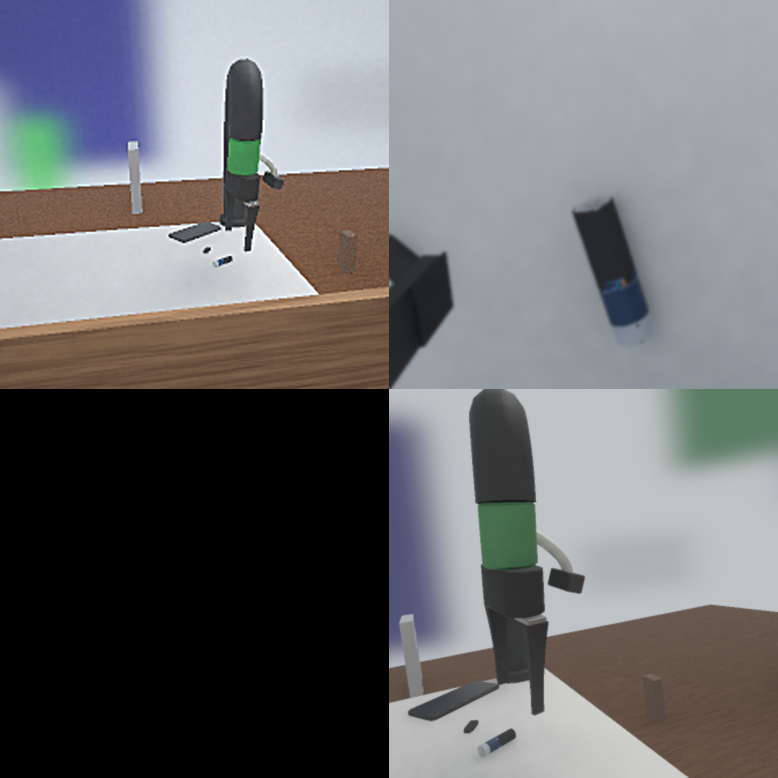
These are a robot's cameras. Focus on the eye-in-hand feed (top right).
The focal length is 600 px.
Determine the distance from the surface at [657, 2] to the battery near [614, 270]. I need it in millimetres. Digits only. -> 86
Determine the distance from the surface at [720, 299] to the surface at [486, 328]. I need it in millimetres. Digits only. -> 91
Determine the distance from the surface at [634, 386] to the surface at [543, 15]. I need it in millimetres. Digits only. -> 137
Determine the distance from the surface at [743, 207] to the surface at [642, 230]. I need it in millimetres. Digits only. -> 36
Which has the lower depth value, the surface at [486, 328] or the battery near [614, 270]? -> battery near [614, 270]
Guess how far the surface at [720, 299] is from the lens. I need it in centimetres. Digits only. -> 20.4
